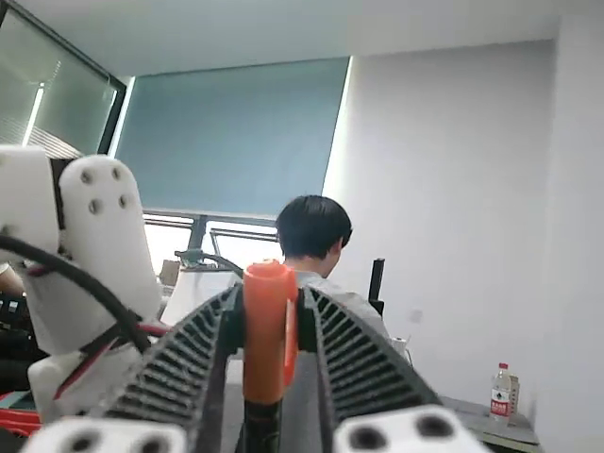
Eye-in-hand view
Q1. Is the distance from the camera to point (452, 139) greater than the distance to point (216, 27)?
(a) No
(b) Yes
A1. (a)

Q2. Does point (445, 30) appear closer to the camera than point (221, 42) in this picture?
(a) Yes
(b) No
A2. (a)

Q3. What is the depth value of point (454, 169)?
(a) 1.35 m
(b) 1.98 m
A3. (b)

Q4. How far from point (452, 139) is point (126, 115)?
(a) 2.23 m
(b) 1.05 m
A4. (a)

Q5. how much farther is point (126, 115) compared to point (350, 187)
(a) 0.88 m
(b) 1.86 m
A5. (a)

